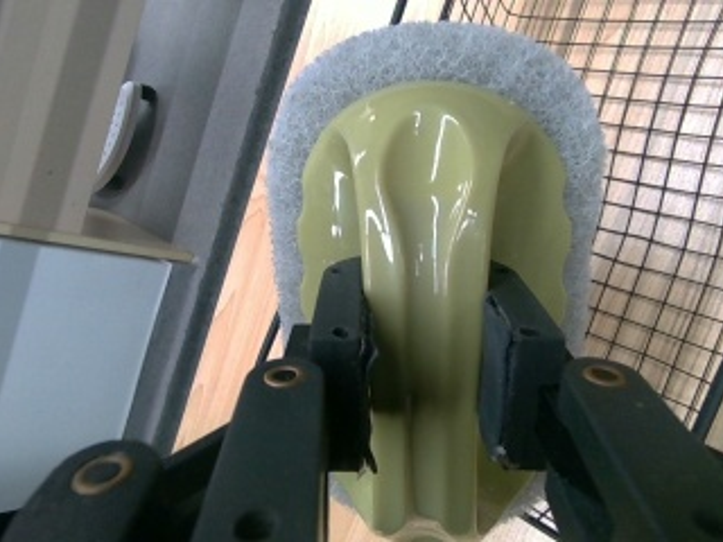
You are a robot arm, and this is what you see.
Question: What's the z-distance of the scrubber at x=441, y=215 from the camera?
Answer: The camera is 0.085 meters from the scrubber at x=441, y=215.

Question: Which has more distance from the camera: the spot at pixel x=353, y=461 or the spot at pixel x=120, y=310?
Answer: Farther: the spot at pixel x=120, y=310

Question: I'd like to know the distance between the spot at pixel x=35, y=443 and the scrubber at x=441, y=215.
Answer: approx 1.498 meters

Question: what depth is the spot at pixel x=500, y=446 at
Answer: It's roughly 0.081 meters from the lens.

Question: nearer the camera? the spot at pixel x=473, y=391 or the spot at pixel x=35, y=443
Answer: The spot at pixel x=473, y=391, by the look of it.

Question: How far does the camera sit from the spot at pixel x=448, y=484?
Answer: I'd estimate 0.090 meters.

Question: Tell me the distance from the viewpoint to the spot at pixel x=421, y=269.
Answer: Its depth is about 0.086 meters.

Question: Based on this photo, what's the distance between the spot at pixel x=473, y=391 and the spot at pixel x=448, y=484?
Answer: 0.018 meters or so.

